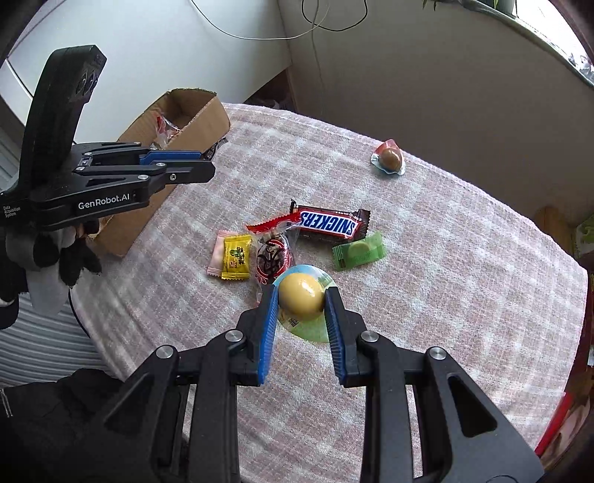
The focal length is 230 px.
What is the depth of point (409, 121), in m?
0.545
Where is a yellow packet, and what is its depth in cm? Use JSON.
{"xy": [235, 256], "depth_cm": 21.2}
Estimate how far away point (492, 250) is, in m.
0.177
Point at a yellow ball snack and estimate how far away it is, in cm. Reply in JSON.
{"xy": [301, 296], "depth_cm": 11.6}
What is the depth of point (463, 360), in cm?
14.5
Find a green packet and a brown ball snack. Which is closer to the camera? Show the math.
Green packet: pixel (358, 250), depth ~ 19.4 cm
Brown ball snack: pixel (389, 158), depth ~ 22.3 cm
Depths: 19.4 < 22.3
Closer: green packet
